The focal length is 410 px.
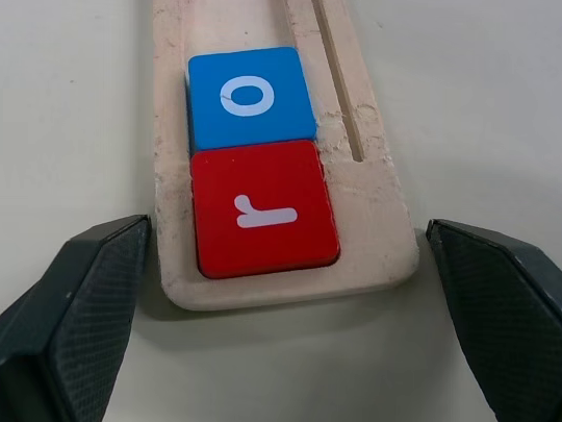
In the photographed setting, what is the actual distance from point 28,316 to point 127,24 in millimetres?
109

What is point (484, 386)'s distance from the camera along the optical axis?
8.0cm

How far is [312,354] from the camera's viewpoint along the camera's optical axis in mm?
93

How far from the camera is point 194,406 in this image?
0.286 ft

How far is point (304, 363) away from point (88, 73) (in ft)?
0.347

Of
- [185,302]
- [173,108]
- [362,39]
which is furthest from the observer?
[362,39]

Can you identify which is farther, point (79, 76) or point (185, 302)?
point (79, 76)

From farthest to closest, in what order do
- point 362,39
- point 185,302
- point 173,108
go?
point 362,39 → point 173,108 → point 185,302

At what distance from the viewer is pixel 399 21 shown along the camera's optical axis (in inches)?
5.33

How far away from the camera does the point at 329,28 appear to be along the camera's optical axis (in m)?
0.122

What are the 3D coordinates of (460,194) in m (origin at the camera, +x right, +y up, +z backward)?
(0.048, 0.004, -0.111)

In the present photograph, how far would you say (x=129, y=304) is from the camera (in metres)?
0.084

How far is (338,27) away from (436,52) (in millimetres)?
33

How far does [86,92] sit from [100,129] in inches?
0.59

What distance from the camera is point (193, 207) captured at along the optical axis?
92mm

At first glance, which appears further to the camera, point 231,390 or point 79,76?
point 79,76

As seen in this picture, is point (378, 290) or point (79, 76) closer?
point (378, 290)

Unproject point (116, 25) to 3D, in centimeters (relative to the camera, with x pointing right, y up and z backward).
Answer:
(-5.5, 6.2, -13.3)

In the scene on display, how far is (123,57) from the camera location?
12.7 cm

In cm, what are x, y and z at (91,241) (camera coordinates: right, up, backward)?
(-3.6, -0.6, -7.5)

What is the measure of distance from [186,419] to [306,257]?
0.043 metres

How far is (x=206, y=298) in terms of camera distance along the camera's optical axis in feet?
0.282
